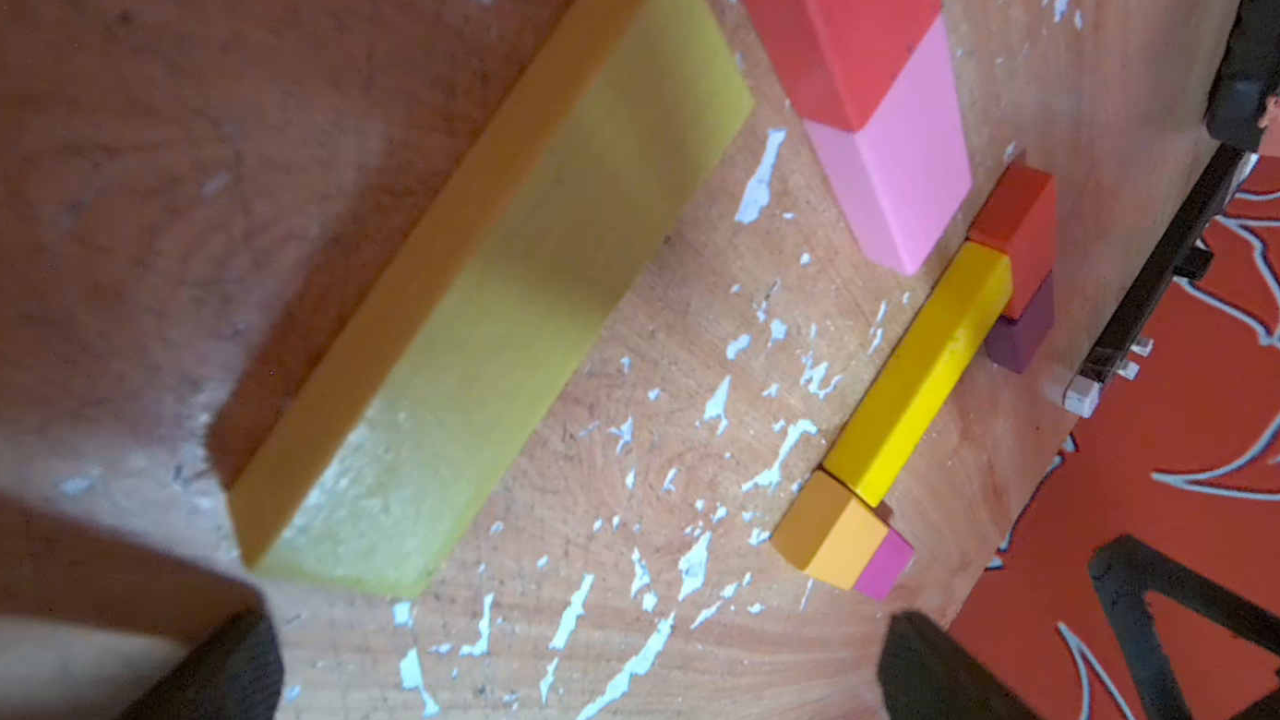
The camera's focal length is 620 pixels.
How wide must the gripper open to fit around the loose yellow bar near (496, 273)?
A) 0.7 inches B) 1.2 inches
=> B) 1.2 inches
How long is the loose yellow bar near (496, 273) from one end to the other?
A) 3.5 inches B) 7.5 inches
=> A) 3.5 inches
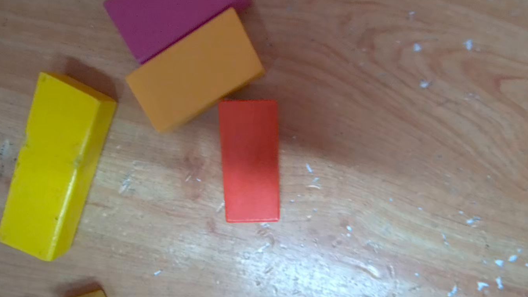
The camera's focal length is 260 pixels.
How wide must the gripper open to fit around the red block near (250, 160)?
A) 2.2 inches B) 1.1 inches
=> B) 1.1 inches
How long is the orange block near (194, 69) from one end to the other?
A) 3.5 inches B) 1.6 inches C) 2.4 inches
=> C) 2.4 inches
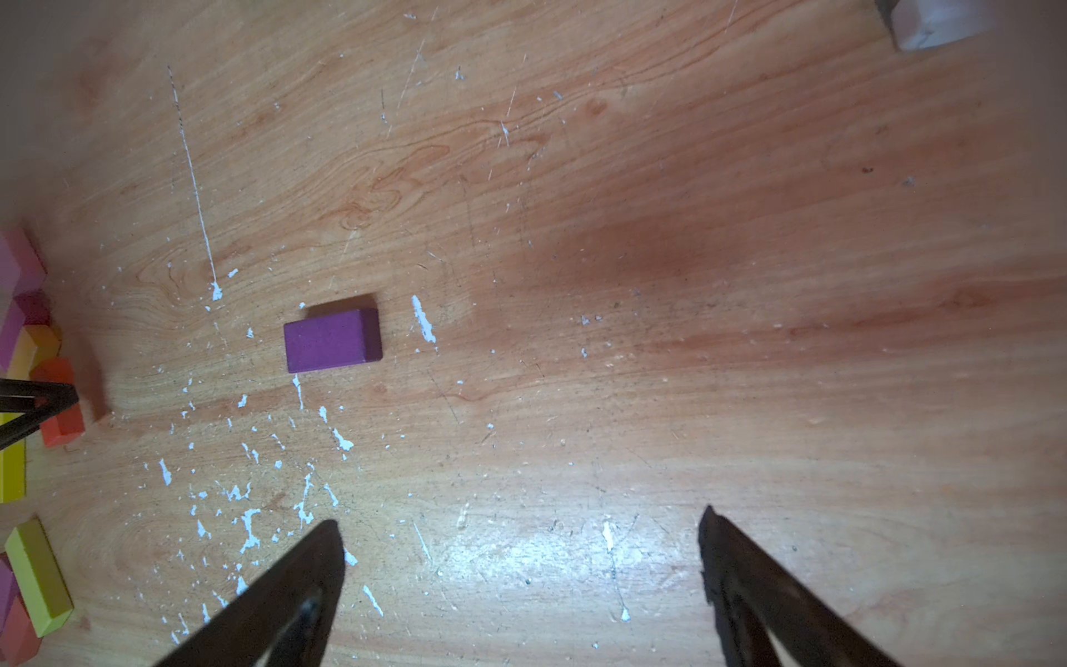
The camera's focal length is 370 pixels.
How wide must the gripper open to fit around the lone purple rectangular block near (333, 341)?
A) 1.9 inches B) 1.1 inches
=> B) 1.1 inches
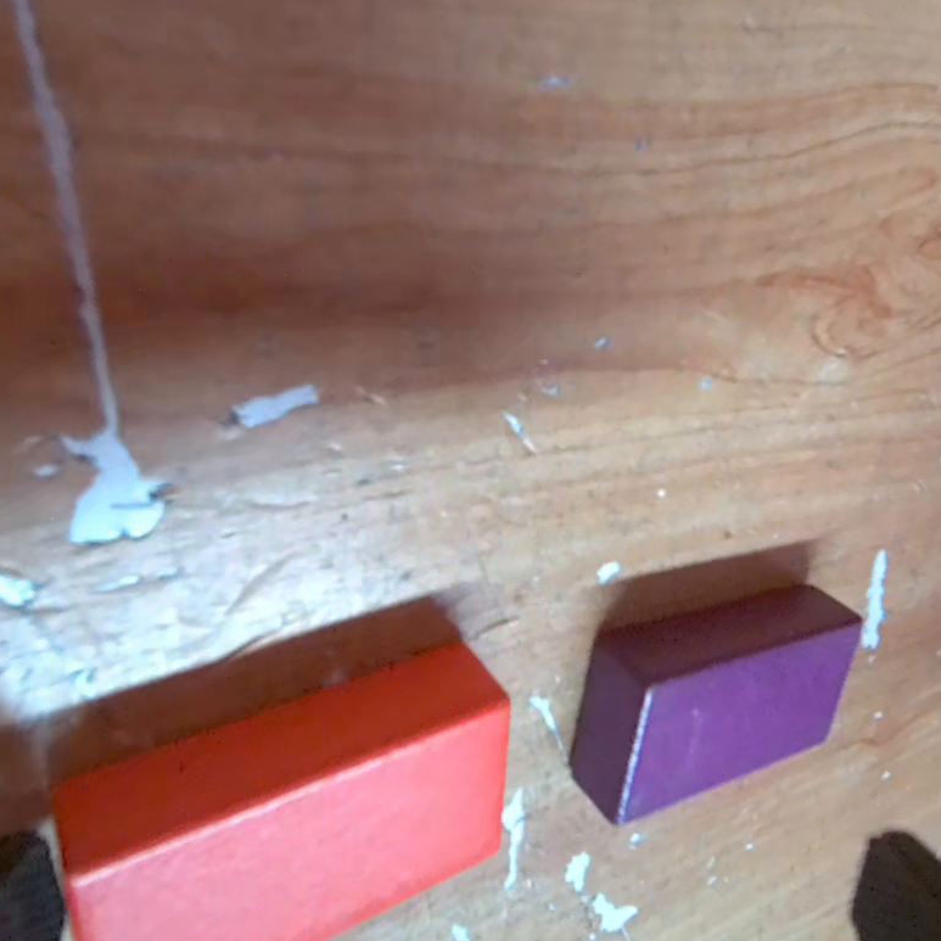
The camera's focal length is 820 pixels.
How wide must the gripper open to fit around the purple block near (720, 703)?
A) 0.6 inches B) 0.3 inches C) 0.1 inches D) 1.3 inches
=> D) 1.3 inches
